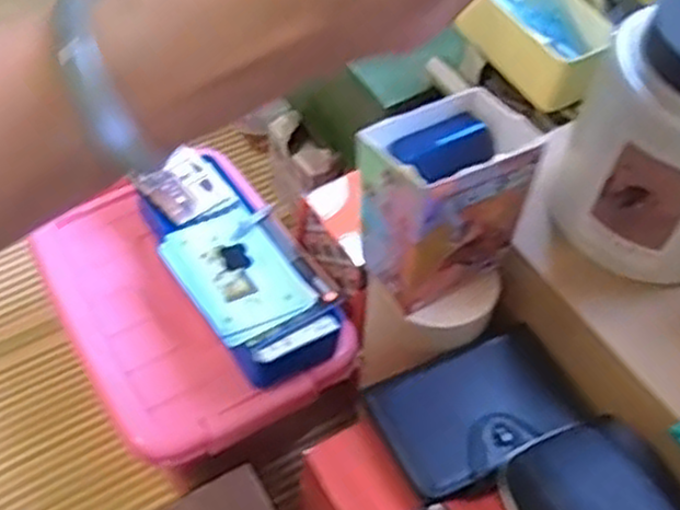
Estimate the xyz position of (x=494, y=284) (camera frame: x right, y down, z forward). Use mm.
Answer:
(89, 17, 486)

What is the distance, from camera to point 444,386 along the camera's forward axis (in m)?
0.471

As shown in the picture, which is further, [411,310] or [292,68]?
[411,310]

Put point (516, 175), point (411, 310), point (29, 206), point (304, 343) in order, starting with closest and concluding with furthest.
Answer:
point (29, 206) → point (516, 175) → point (411, 310) → point (304, 343)

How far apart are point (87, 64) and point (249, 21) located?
0.053 meters

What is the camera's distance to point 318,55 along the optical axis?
0.813 feet

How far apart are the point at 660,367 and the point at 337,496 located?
18.6 cm

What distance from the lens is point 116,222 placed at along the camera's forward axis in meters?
0.677

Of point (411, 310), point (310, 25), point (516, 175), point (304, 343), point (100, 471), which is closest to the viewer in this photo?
point (310, 25)

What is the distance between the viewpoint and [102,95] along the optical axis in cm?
24.4

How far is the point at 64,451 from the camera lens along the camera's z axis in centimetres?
70.9

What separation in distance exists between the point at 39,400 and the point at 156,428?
22.7 cm

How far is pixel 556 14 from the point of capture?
633 millimetres

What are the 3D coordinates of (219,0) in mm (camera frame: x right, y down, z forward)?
(-36, -76, 234)

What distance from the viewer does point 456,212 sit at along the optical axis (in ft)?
1.359

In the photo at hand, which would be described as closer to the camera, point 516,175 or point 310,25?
point 310,25

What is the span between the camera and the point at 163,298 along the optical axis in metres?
0.624

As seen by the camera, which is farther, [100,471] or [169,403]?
[100,471]

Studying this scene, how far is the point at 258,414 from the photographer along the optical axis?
1.885ft

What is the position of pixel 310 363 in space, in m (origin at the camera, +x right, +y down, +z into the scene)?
(-0.023, 0.079, 0.590)

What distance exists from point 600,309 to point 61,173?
1.049 feet

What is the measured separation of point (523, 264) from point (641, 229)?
6.8cm

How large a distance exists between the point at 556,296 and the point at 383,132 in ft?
0.456
